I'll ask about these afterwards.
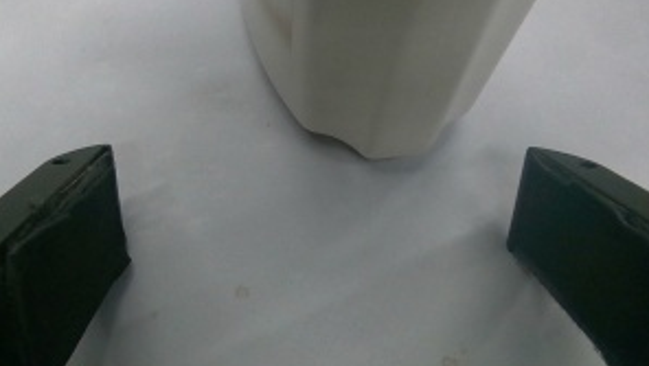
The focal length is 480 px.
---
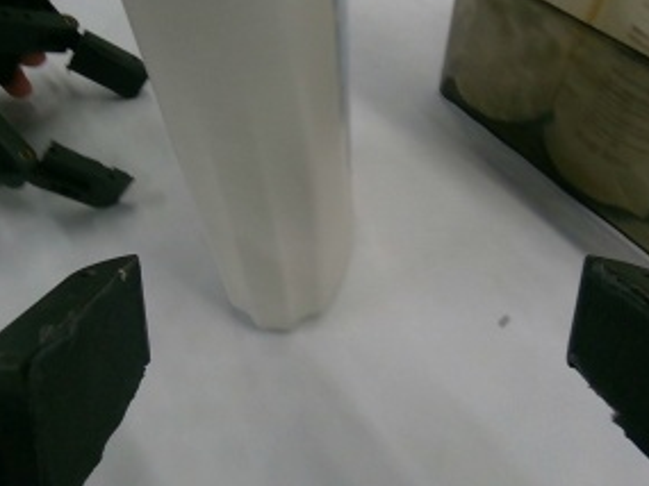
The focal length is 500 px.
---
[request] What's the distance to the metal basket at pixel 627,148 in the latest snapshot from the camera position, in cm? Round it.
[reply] around 20 centimetres
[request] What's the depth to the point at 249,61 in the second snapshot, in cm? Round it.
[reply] around 12 centimetres
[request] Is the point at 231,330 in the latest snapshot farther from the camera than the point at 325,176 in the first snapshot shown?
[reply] yes
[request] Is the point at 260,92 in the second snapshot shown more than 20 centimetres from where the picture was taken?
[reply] no
